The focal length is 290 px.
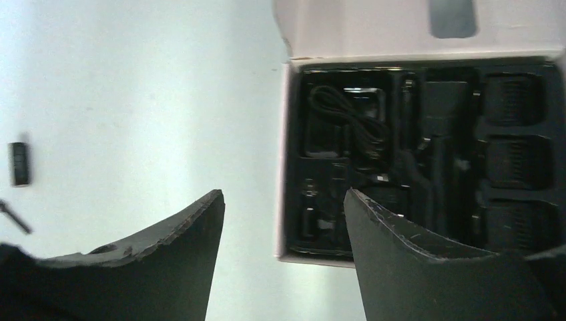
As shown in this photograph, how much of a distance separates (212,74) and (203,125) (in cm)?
7.3

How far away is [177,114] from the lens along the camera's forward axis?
0.40 meters

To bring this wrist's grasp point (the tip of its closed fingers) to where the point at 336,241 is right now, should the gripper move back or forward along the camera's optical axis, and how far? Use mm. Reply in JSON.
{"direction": "forward", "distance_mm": 135}

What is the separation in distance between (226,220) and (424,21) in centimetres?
31.8

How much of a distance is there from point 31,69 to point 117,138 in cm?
20.8

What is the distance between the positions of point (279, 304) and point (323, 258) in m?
0.10

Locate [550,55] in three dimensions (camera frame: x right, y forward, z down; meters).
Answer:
(0.250, 0.268, -0.099)

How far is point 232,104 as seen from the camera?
38.5 cm

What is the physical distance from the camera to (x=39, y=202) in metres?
0.42

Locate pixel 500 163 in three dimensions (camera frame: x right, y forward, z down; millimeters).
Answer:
(204, 269, 2)

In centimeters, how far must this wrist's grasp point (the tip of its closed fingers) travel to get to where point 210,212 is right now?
4.2

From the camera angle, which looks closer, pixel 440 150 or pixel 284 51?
pixel 440 150

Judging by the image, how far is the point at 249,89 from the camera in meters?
0.38

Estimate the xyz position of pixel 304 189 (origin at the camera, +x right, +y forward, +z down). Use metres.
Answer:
(0.019, 0.296, 0.029)

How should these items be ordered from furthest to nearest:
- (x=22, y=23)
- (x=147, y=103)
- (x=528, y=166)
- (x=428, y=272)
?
(x=22, y=23)
(x=147, y=103)
(x=528, y=166)
(x=428, y=272)

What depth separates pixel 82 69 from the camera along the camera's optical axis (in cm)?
43.9

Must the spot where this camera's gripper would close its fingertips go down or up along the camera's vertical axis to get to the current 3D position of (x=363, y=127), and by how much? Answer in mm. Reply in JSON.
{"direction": "up", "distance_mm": 53}

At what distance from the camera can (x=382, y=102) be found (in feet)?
0.99

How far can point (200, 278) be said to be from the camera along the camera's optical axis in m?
0.11

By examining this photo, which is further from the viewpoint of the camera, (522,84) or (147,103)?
(147,103)

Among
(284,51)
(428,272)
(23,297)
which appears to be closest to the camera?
(23,297)

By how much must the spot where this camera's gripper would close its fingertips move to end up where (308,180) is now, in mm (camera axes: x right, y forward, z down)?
(24, 147, 3)

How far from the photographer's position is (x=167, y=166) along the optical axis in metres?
0.39

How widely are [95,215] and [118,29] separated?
0.28 metres

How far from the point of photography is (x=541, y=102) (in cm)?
26.6

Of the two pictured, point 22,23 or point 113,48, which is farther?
point 22,23

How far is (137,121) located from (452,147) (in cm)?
39.8
